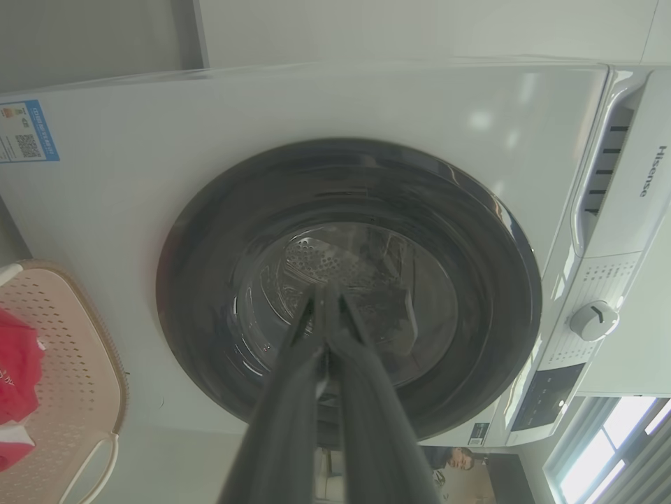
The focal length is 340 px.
<question>Hey, how wide's the control dial? Give it in inches.</question>
<answer>2.2</answer>
<question>What's the z-distance of the control dial from the camera? Give it in inches.</question>
<answer>17.8</answer>
